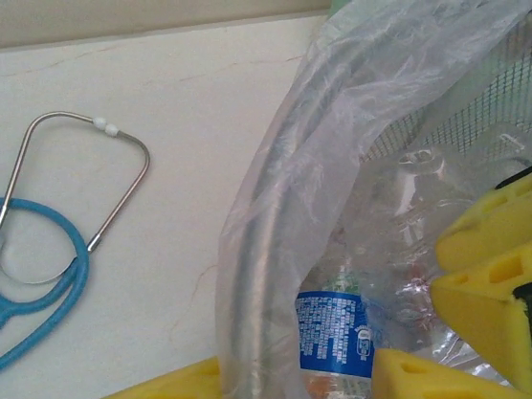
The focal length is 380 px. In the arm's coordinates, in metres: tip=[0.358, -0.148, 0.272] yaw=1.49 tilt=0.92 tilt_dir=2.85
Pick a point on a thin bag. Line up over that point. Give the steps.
Thin bag: pixel (287, 173)
Where the gripper would land: (236, 395)
Error right in the image ≈ -0.013 m (measured parallel to the ground, though from here the point appears right of the landing spot)
Error up in the image ≈ 0.036 m
Image right, in the arm's axes = (cos(yaw), sin(yaw)) = (cos(1.49), sin(1.49)) = (0.081, 0.997)
Image up, in the arm's axes = (-sin(yaw), cos(yaw)) = (-0.997, 0.081)
Move = error right * image right + error up * image up = -0.013 * (0.081, 0.997) + 0.036 * (-0.997, 0.081) = (-0.037, -0.010) m
New position = tip + move = (0.358, -0.148) + (-0.037, -0.010) = (0.321, -0.158) m
Length of the move = sqrt((-0.037)^2 + (-0.010)^2) = 0.038 m
Lined up already (within 0.02 m)? 0.038 >= 0.02, so no
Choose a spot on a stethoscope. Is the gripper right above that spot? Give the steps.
Stethoscope: pixel (82, 260)
Where the gripper would land: (236, 395)
Error right in the image ≈ -0.138 m
Error up in the image ≈ 0.104 m
Image right, in the arm's axes = (cos(yaw), sin(yaw)) = (cos(1.49), sin(1.49)) = (0.081, 0.997)
Image up, in the arm's axes = (-sin(yaw), cos(yaw)) = (-0.997, 0.081)
Move = error right * image right + error up * image up = -0.138 * (0.081, 0.997) + 0.104 * (-0.997, 0.081) = (-0.115, -0.129) m
New position = tip + move = (0.358, -0.148) + (-0.115, -0.129) = (0.243, -0.277) m
Length of the move = sqrt((-0.115)^2 + (-0.129)^2) = 0.173 m
Lined up (within 0.02 m)? 0.173 >= 0.02, so no
